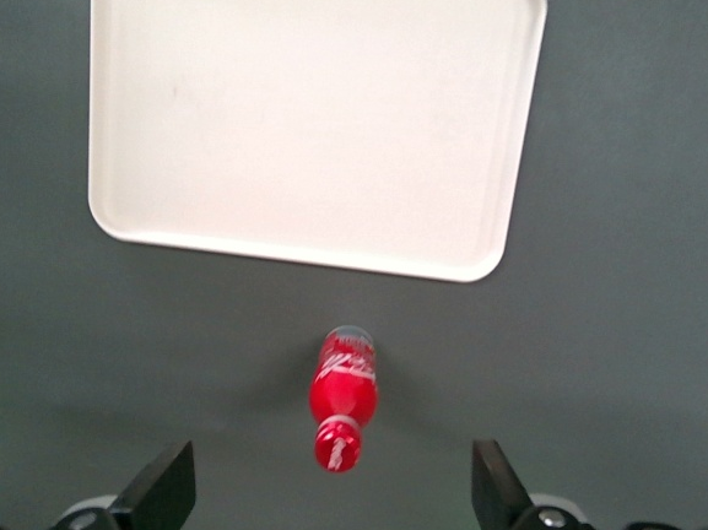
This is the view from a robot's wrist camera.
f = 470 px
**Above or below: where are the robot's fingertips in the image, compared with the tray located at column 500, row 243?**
below

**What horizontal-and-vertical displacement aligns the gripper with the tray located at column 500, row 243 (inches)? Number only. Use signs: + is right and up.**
(+6, +2)

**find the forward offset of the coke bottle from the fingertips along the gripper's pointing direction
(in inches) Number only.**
7

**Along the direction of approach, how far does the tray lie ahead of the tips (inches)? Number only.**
12

